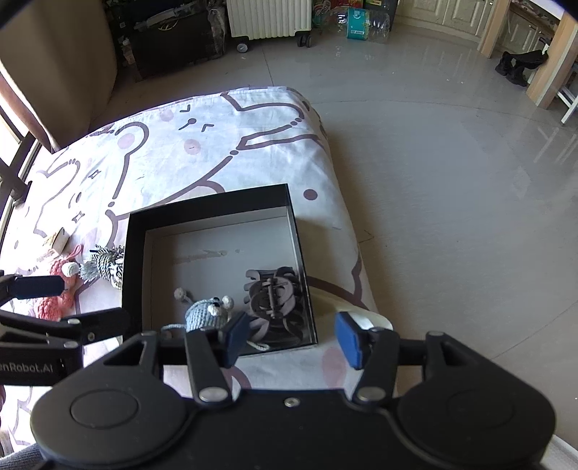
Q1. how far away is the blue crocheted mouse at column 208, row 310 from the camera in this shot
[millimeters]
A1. 257

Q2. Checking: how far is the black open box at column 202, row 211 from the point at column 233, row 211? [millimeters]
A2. 39

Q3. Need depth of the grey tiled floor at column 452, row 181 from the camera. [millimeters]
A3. 604

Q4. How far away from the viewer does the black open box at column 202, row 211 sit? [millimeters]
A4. 311

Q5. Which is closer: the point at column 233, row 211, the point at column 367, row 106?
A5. point at column 233, row 211

